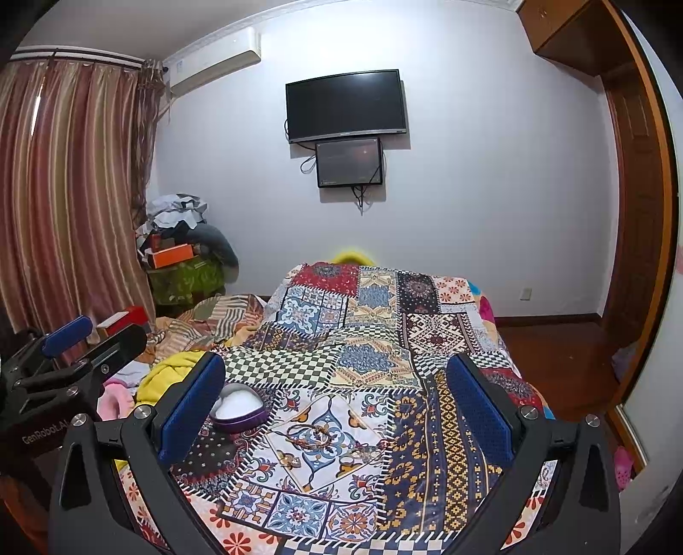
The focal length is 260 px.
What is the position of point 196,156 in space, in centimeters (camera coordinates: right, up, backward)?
(-107.5, 99.4, -170.2)

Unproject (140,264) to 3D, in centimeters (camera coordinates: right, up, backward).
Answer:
(-141.3, 13.6, -155.8)

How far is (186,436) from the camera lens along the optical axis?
0.068 meters

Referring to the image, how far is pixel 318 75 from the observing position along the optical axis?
4.362ft

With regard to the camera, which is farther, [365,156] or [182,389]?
[365,156]

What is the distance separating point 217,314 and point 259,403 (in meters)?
0.911

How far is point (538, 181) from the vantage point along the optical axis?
3.994ft

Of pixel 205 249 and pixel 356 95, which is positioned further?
pixel 205 249

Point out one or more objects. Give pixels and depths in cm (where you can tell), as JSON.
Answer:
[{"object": "quilt", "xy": [384, 325], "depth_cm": 77.5}, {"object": "bracelet", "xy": [309, 433]}, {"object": "heart box", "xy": [237, 410], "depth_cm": 39.0}]

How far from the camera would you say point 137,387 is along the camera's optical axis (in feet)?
2.087

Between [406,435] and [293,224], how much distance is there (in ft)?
5.154

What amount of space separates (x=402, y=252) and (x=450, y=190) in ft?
1.667

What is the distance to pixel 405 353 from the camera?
62.1 cm

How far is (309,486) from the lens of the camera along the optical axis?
269mm

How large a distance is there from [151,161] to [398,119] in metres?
2.043

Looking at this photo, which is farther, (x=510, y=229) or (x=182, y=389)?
(x=510, y=229)

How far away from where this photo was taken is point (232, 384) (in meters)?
0.441

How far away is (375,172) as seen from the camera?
1.422 metres
